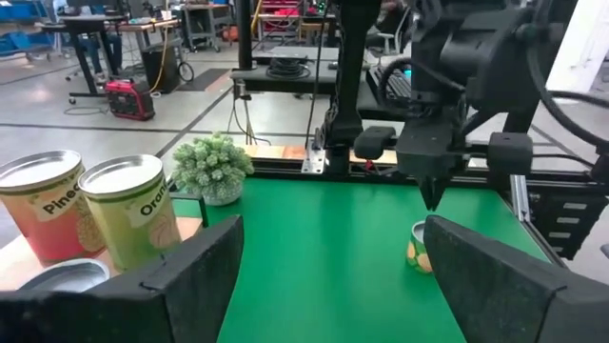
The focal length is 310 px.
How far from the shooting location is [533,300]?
0.202ft

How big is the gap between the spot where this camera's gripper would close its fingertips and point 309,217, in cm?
51.8

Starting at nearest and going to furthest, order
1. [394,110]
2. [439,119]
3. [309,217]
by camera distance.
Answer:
1. [439,119]
2. [309,217]
3. [394,110]

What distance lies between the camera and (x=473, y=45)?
23.6 cm

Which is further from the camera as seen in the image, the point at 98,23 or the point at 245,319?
the point at 98,23

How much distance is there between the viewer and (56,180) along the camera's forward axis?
10.63 inches

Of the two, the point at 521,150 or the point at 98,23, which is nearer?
the point at 521,150

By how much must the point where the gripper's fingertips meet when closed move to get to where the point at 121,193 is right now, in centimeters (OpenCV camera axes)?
(-16.3, -0.3, 14.2)

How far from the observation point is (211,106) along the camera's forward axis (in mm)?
3890

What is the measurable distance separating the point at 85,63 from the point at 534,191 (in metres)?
5.003

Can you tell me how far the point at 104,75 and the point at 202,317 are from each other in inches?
206.05

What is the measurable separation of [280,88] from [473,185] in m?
0.696

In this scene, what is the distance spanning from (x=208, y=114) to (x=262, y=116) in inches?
26.65

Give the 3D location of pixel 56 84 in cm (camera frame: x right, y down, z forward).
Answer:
(-376.3, -135.4, 457.7)

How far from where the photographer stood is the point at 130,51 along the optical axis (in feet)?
15.001

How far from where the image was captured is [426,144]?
0.284 meters

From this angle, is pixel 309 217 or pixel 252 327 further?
pixel 309 217

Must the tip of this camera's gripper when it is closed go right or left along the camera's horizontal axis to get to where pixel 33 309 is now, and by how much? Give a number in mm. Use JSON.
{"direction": "left", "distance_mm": 41}

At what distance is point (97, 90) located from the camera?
4124 millimetres

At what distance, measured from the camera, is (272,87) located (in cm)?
109.7

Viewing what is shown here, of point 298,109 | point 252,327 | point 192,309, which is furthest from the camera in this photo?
point 298,109

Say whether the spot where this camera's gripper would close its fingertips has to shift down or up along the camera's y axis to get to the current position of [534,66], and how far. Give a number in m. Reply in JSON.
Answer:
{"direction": "up", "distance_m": 0.097}

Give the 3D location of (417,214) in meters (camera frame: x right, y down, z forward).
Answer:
(0.225, 0.082, 0.631)

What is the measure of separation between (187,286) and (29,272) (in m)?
0.352

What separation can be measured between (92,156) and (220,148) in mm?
2796

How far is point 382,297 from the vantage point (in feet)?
1.504

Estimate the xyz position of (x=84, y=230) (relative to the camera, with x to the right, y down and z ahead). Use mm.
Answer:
(-220, 55, 301)
